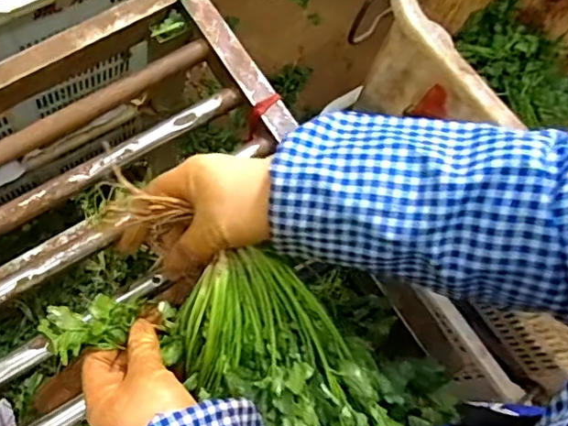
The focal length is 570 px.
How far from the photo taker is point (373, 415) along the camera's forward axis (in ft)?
1.350

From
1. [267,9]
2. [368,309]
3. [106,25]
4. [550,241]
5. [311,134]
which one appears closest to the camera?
[550,241]

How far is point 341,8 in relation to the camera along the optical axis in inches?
66.72

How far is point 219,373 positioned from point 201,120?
9.54 inches

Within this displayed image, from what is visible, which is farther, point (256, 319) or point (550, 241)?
point (256, 319)

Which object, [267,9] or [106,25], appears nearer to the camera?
[106,25]

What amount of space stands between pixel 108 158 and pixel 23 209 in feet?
0.293

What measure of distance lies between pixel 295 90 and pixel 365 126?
3.786 feet

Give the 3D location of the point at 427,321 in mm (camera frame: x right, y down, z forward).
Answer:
(115, 91, 507)

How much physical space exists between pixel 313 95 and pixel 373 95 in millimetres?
672

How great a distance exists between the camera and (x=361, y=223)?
1.258ft

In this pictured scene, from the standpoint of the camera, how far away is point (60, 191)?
1.609ft

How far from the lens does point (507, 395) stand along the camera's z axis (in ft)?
3.211

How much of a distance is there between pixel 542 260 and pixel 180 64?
1.171 ft

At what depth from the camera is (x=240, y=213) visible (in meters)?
0.401

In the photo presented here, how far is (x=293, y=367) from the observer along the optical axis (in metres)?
0.418

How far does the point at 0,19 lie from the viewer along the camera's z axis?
0.648 metres

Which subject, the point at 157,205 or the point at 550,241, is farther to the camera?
the point at 157,205

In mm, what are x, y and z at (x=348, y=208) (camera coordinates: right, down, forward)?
(38, -2, 382)

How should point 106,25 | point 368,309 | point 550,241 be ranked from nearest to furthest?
point 550,241, point 368,309, point 106,25

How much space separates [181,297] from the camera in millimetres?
480

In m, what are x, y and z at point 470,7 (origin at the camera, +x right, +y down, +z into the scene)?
(0.286, -0.325, 1.011)

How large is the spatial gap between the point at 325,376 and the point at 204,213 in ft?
0.474
